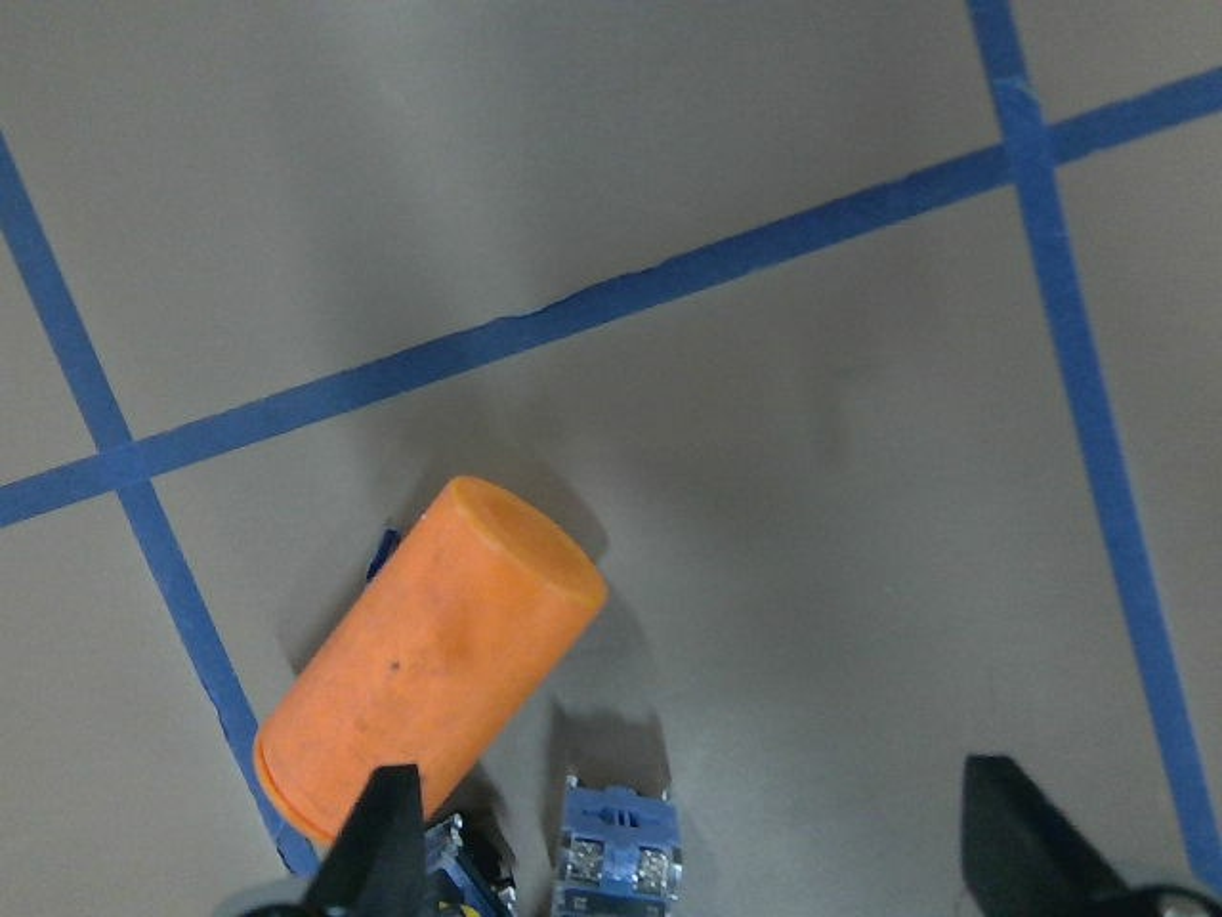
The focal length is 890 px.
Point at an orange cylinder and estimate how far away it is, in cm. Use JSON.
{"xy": [485, 593], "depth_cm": 17.8}
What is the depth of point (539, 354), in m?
0.206
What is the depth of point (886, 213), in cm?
20.1
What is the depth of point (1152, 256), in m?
0.202
